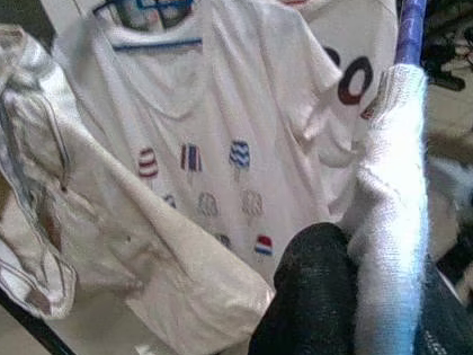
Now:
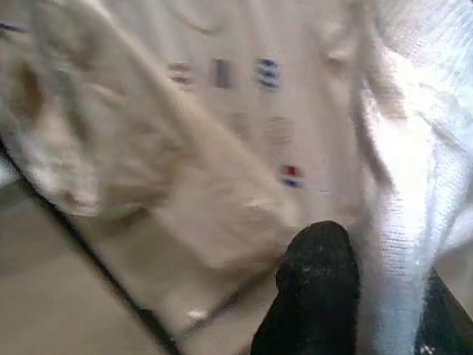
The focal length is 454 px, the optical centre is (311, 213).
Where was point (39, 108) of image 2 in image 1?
[6, 215]
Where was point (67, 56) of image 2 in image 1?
[40, 168]
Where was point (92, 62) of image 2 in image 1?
[68, 174]
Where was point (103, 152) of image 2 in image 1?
[73, 255]
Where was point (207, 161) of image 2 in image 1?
[189, 264]
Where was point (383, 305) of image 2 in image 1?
moved
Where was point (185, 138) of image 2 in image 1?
[166, 243]
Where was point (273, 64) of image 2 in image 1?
[245, 145]
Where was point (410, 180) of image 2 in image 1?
moved
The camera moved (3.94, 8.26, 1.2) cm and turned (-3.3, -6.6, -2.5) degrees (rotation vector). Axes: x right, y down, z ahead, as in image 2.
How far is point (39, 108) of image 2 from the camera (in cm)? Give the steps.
Same point in image 1: (6, 215)
Lens distortion: small
With the camera's turn undone = (6, 215) rotated by (3.3, 6.6, 2.5) degrees = (77, 178)
Disparity in y = 178 − 108 = 70 px
Pixels from centre = 178 − 213 = -35 px
Depth = (focal length × move down − pixels from centre × move ahead) ÷ disparity = (454 × 8.26 − (-35) × 1.2) ÷ 70 = (3750.04 − (-42)) ÷ 70 = 3792.04 ÷ 70 = 54.2 cm
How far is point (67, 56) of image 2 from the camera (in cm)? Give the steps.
Same point in image 1: (40, 168)
Lens distortion: small
With the camera's turn undone = (40, 168) rotated by (3.3, 6.6, 2.5) degrees = (107, 135)
Disparity in y = 135 − 56 = 79 px
Pixels from centre = 135 − 213 = -78 px
Depth = (focal length × move down − pixels from centre × move ahead) ÷ disparity = (454 × 8.26 − (-78) × 1.2) ÷ 79 = (3750.04 − (-93.6)) ÷ 79 = 3843.64 ÷ 79 = 48.7 cm
